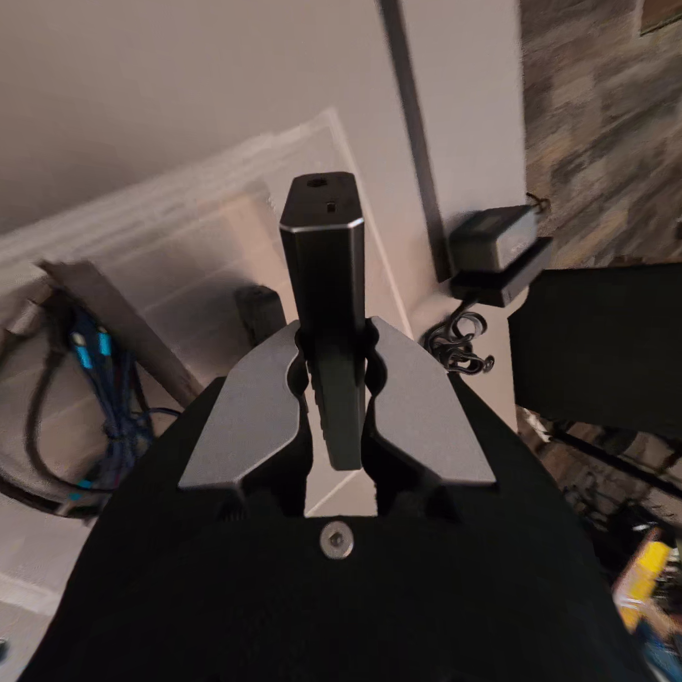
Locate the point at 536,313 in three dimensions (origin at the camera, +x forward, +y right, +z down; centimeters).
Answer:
(58.9, 40.2, -5.7)

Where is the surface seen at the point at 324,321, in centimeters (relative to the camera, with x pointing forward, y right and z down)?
(10.1, -0.6, -0.7)

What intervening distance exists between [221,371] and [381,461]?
0.209 metres

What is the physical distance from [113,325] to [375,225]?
230 millimetres

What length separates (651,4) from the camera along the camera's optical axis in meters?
1.493

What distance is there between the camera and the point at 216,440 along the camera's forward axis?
7.2 cm

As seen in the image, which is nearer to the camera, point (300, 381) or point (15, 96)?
point (300, 381)

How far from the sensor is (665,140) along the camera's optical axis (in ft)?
6.944

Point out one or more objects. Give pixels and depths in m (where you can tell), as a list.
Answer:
- coiled black cord (457,347)
- long dark hub (324,295): 0.093 m
- black power adapter (494,239): 0.290 m
- white table (147,92): 0.177 m
- clear plastic sheet (206,206)

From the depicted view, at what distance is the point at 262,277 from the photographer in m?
0.242

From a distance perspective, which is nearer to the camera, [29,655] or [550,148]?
[29,655]

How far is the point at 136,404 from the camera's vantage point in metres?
0.219

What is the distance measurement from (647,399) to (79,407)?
0.896m

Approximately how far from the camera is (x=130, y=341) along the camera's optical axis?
15.3 centimetres

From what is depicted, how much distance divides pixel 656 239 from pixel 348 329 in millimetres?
3861

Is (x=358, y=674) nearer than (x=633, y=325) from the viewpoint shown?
Yes

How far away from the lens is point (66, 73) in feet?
0.520

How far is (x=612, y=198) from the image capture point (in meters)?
1.945
